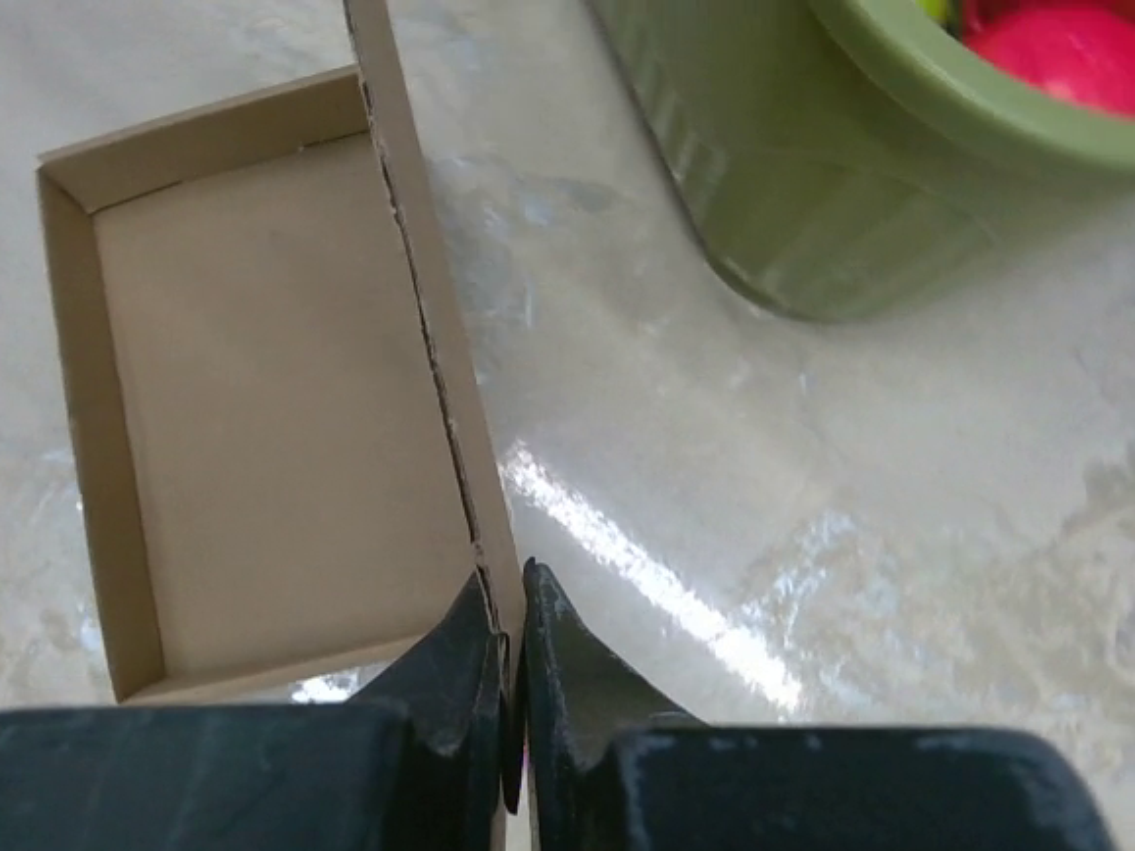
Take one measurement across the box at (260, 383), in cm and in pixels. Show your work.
Real size: about 20.4 cm
Endpoints: (199, 111), (326, 671)
Size in pixels = sqrt((326 - 199)^2 + (671 - 111)^2) = 574 px
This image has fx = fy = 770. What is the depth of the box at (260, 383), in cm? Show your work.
Depth = focal length * real size / size in pixels = 770 * 20.4 / 574 = 27.4 cm
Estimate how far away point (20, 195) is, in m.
0.305
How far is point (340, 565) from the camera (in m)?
0.281
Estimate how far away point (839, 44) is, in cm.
15.3
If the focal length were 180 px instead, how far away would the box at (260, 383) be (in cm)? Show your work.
Depth = focal length * real size / size in pixels = 180 * 20.4 / 574 = 6.4 cm
